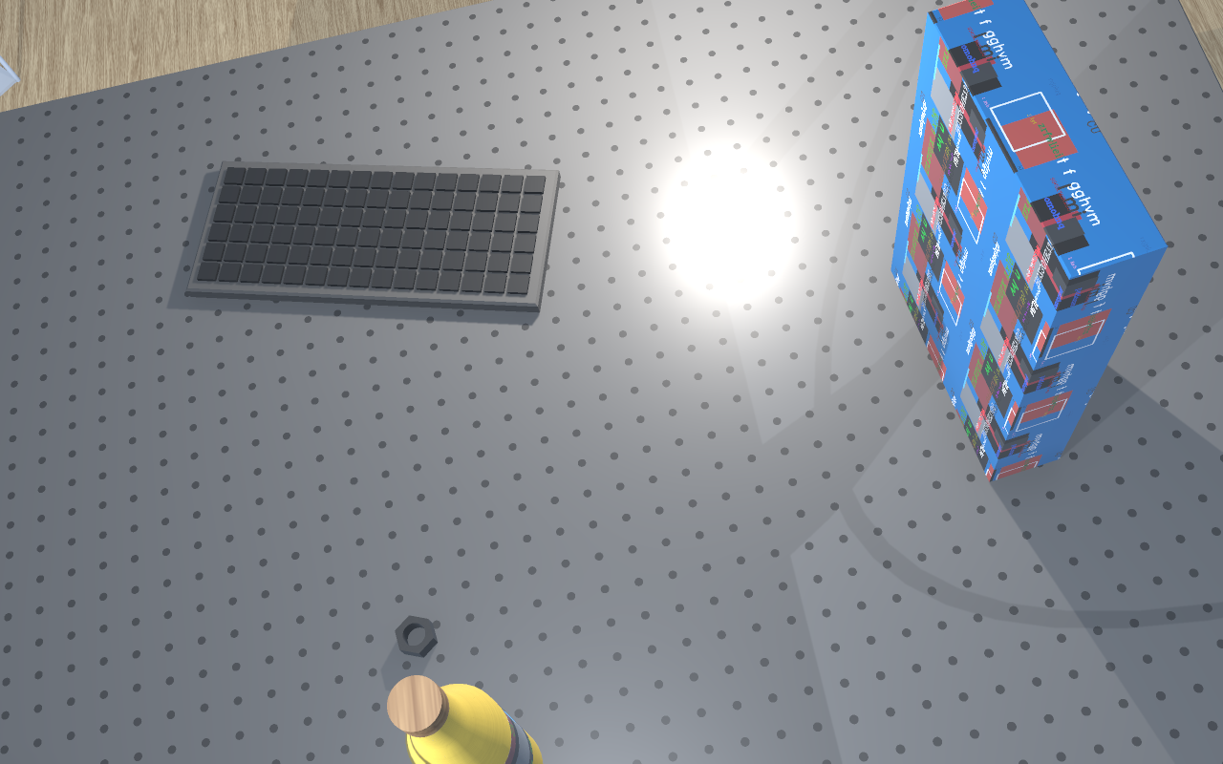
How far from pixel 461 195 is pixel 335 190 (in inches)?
4.33

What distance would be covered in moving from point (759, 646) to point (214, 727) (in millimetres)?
396

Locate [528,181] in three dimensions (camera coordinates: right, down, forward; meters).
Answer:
(-0.069, -0.167, 1.085)

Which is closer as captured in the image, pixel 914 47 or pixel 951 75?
pixel 951 75

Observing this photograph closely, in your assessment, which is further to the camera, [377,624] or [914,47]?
[914,47]

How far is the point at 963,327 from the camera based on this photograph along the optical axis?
34.82 inches

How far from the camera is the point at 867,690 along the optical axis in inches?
35.20

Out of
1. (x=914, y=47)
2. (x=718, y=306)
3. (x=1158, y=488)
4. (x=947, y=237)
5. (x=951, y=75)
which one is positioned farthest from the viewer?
(x=914, y=47)

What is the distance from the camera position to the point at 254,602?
0.976 m

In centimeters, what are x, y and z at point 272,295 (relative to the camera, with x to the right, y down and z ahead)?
(-28.0, -7.1, 107.6)

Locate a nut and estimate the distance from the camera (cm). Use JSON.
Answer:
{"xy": [406, 630], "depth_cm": 94.4}

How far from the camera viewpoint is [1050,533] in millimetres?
924

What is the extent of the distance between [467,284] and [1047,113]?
49.3 centimetres

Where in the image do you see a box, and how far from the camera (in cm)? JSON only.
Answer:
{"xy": [1015, 234], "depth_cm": 73.1}

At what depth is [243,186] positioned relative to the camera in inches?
44.22

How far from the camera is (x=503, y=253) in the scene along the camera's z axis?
1.062 metres

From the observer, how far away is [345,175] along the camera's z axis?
43.75 inches

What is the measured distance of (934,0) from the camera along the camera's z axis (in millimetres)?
1134

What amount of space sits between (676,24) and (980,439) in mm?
472
